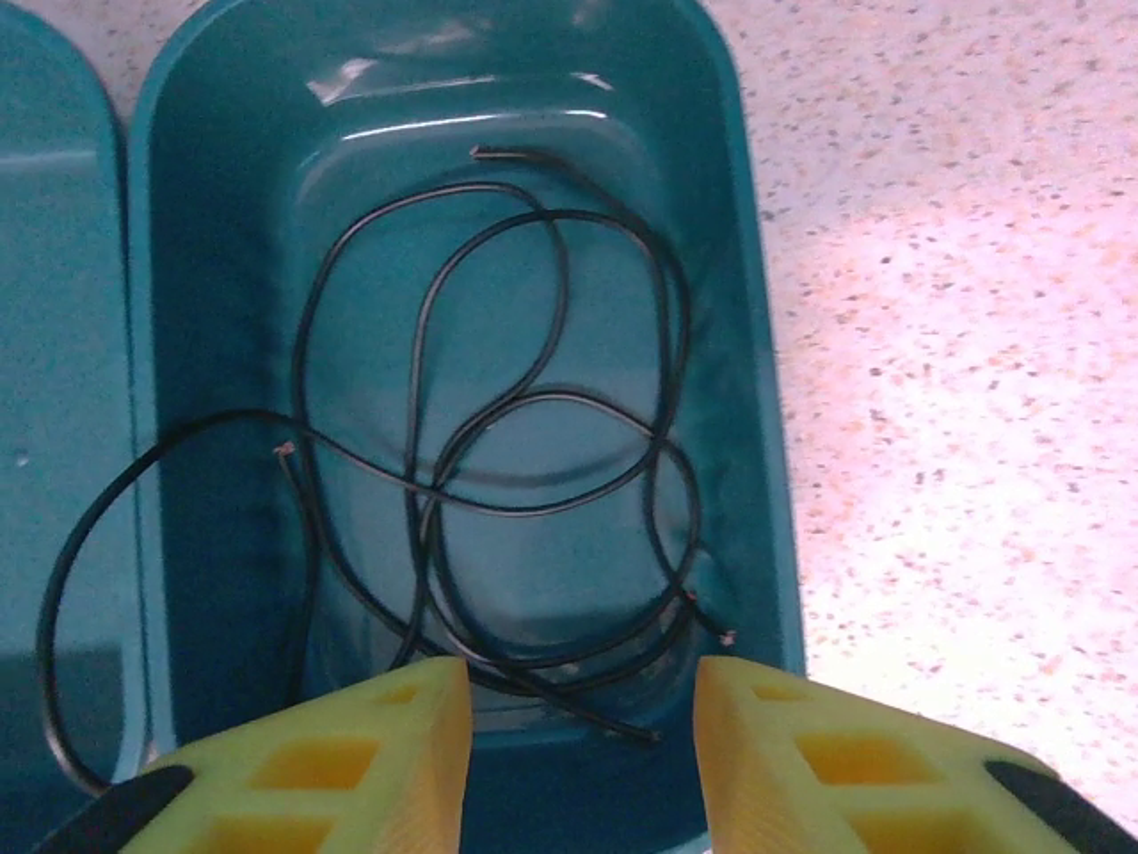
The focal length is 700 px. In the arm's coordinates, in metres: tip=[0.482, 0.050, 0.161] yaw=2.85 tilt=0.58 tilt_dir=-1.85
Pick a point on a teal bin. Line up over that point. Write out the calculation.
Teal bin: pixel (64, 354)
Spot straight below the gripper: (585, 588)
Offset right in the image ≈ -0.184 m
Offset up in the image ≈ 0.084 m
Image right, in the arm's axes = (cos(yaw), sin(yaw)) = (cos(2.85), sin(2.85)) = (-0.958, 0.287)
Image up, in the arm's axes = (-sin(yaw), cos(yaw)) = (-0.287, -0.958)
Move = offset right × image right + offset up × image up = -0.184 × (-0.958, 0.287) + 0.084 × (-0.287, -0.958) = (0.152, -0.133) m
Target = tip + move = (0.482, 0.050) + (0.152, -0.133) = (0.634, -0.083) m
Length of the move = √(0.152² + (-0.133)²) = 0.202 m
Already lined up (within 0.02 m)? 0.202 ≥ 0.02, so no
